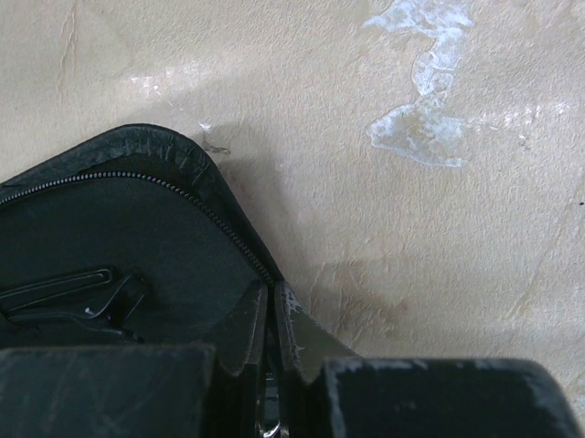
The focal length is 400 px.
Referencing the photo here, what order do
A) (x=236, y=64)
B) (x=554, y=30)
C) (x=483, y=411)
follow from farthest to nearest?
(x=236, y=64), (x=554, y=30), (x=483, y=411)

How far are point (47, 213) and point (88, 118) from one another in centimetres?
4.6

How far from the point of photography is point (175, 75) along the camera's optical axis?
15.9 centimetres

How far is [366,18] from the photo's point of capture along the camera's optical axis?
5.36 inches

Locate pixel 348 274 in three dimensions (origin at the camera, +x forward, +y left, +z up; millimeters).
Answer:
(150, -21, -21)

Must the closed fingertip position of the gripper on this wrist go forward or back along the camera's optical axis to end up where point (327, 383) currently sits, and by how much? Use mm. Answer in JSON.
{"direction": "back", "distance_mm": 116}

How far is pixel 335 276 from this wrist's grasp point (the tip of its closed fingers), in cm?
2.5

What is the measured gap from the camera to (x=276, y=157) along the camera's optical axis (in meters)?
0.152

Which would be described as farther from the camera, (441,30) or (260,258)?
(260,258)

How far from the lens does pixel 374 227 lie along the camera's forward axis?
0.145 metres

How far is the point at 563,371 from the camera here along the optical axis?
0.440ft

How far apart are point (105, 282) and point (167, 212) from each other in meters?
0.046

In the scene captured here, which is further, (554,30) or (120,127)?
(120,127)

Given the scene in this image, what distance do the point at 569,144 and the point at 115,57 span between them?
0.171m

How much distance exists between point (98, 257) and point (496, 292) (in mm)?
159

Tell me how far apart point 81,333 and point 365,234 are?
0.141m

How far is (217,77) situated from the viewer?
154 mm

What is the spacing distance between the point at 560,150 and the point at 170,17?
0.147m

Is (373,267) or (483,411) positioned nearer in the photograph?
(483,411)

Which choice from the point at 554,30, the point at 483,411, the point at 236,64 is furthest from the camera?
the point at 236,64

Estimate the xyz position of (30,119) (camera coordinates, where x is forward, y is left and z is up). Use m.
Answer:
(0.183, 0.124, 0.047)

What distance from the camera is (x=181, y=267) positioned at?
16.3cm

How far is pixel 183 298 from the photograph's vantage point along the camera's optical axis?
16.7cm

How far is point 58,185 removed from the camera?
165 mm

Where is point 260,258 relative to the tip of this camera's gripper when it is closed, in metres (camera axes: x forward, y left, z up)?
(0.006, 0.005, 0.013)

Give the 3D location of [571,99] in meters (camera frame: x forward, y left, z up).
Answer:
(0.123, -0.085, 0.036)

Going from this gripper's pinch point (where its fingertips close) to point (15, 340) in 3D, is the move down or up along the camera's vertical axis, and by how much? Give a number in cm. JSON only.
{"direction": "down", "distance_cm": 3.4}
